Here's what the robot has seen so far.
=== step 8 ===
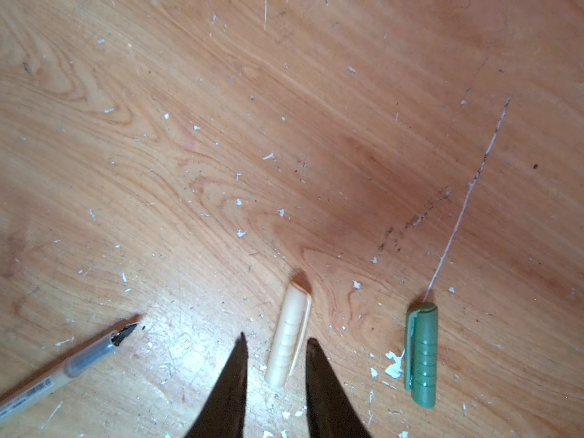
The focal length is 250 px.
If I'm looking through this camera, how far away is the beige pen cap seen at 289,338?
approx. 158 mm

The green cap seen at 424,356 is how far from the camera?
approx. 157 mm

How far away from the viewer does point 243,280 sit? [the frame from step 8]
approx. 153 mm

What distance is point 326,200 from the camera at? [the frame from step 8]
approx. 155 mm

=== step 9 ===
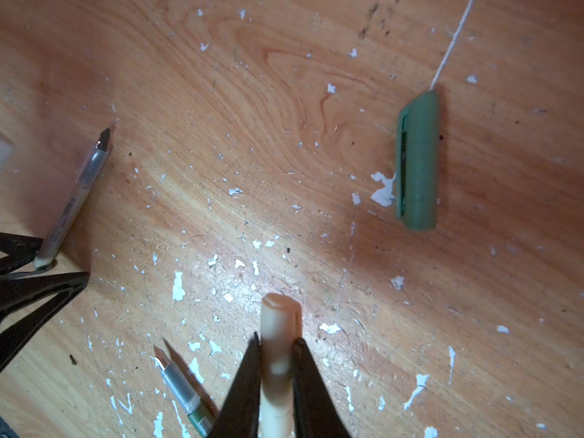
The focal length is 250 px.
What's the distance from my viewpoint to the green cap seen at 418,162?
approx. 116 mm

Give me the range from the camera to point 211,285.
approx. 158 mm

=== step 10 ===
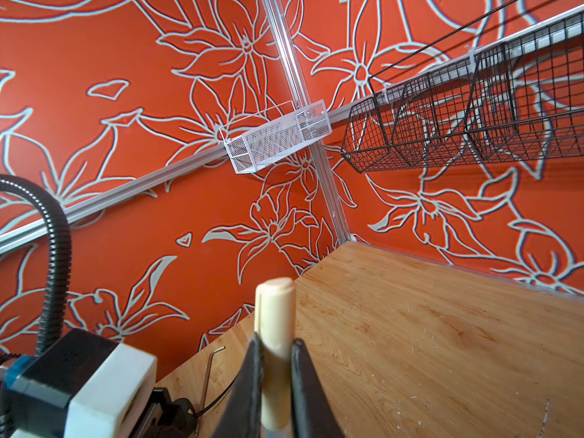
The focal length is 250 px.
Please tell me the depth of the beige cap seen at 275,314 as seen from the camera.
approx. 83 mm

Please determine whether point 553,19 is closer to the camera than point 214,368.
yes

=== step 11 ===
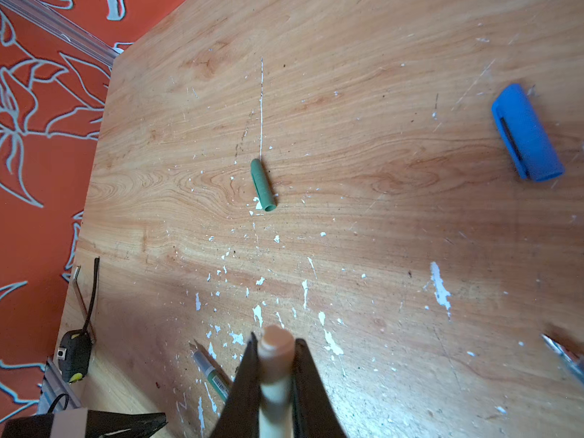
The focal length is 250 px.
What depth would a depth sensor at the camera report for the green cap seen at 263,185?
approx. 255 mm

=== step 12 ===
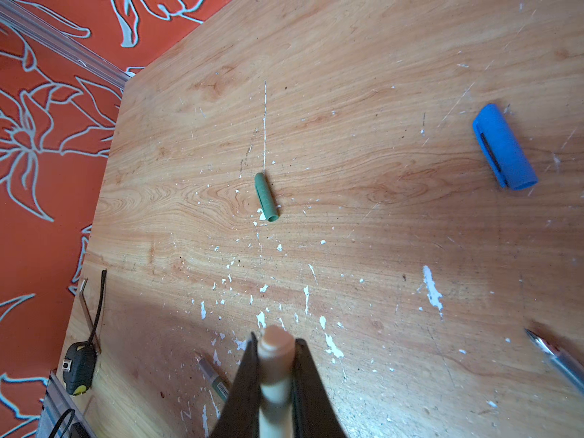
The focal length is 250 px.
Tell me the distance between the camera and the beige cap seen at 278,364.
approx. 80 mm

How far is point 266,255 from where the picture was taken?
approx. 270 mm

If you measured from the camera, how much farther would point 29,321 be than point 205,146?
approx. 154 mm

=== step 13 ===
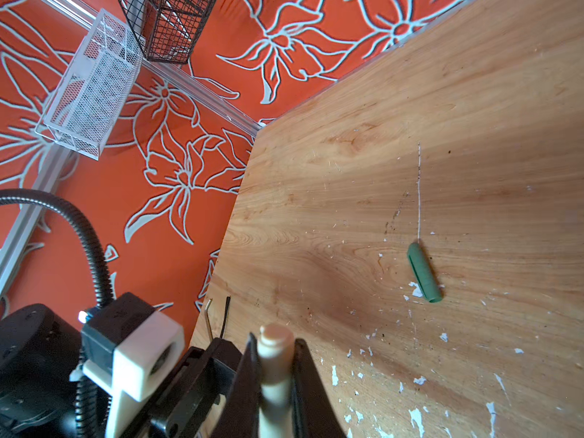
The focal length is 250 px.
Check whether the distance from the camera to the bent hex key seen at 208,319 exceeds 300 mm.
yes

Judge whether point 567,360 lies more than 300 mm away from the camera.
no

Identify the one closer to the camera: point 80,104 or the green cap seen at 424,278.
the green cap seen at 424,278

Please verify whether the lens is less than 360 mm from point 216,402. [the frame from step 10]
no

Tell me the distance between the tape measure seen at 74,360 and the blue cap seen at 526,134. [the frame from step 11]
approx. 647 mm

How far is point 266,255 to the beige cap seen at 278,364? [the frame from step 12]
approx. 192 mm

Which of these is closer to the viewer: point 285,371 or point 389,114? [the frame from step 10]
point 285,371

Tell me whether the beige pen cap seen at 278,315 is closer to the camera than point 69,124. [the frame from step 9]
yes

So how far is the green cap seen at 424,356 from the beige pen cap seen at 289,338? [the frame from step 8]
approx. 83 mm

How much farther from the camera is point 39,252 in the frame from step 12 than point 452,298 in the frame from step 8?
376 mm

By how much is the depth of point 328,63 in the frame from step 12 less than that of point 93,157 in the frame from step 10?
246 mm

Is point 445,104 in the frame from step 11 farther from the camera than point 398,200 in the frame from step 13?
no

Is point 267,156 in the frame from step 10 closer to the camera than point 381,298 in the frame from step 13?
no

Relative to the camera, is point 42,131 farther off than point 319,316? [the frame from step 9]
yes

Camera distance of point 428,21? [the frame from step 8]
approx. 154 mm

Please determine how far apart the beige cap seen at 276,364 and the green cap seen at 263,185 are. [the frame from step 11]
approx. 193 mm

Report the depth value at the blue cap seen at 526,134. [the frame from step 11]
approx. 151 mm

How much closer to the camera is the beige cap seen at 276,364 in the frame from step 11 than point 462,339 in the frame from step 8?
92 mm

